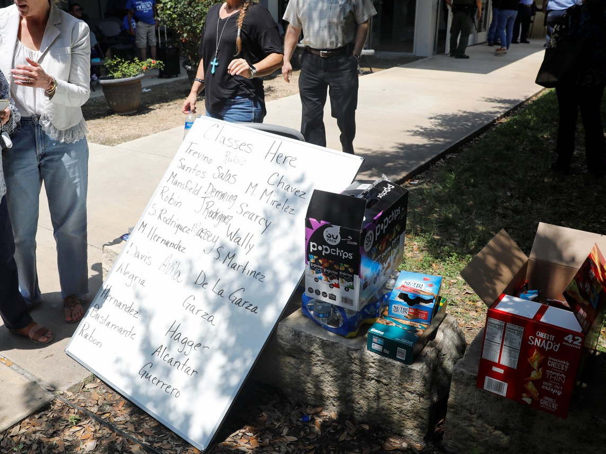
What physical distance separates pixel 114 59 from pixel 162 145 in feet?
10.8

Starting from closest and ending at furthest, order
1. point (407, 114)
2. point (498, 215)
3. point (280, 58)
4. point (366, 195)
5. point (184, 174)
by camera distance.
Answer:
point (366, 195) < point (184, 174) < point (280, 58) < point (498, 215) < point (407, 114)

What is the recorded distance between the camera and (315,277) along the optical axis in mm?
2452

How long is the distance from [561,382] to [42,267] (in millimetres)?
3396

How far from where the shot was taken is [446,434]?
2523mm

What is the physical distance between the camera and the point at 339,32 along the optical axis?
16.6ft

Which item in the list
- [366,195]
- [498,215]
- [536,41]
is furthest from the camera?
[536,41]

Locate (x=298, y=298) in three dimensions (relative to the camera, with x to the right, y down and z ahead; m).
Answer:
(-0.03, 0.36, 2.94)

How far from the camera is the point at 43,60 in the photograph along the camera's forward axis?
2.83 metres

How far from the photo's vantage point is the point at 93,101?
9776 mm

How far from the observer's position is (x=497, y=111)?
8.74 meters

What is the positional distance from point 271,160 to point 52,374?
5.25 ft

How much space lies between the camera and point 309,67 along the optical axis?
5275mm

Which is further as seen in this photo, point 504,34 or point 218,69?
point 504,34

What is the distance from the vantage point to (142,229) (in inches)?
120

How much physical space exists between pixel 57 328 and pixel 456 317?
7.80 feet

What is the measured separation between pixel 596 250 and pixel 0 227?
279cm

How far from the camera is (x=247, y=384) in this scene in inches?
115

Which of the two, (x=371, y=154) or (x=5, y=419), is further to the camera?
(x=371, y=154)

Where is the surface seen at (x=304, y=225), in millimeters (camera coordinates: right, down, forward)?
(6, -10, 2682)

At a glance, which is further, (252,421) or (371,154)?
(371,154)

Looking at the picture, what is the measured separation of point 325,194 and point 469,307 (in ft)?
5.79

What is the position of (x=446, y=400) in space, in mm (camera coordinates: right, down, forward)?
(679, 827, 2824)
